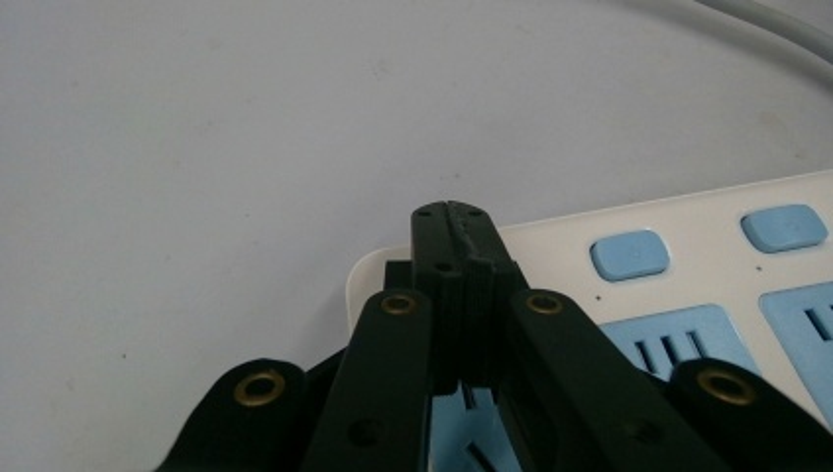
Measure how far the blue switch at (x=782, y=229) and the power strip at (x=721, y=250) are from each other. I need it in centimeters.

Going straight from the blue switch at (x=782, y=229) to the power strip at (x=721, y=250) covers 1.7 centimeters.

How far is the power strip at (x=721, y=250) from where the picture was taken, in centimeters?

Looking through the camera, the power strip at (x=721, y=250) is about 11.0 centimeters away.

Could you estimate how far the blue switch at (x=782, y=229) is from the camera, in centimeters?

The blue switch at (x=782, y=229) lies at roughly 11.0 centimeters from the camera.

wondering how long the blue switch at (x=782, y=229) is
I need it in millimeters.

Lengthwise, the blue switch at (x=782, y=229) comes in at around 20 millimeters.

